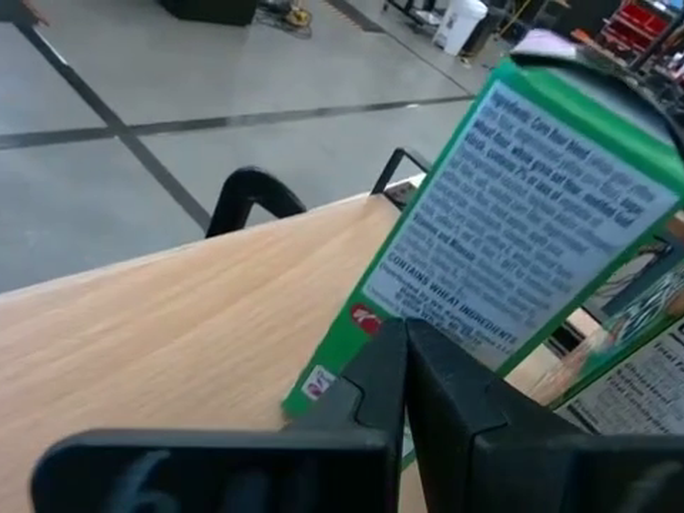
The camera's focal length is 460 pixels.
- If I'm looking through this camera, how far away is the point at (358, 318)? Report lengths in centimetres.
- 11.8 centimetres
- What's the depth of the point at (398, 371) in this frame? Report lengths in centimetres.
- 7.6 centimetres
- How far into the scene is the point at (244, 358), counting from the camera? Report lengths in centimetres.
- 15.6 centimetres
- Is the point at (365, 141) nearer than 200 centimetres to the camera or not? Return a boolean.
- False
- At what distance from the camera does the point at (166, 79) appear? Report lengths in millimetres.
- 2256 millimetres
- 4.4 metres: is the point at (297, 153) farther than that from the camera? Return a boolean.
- False
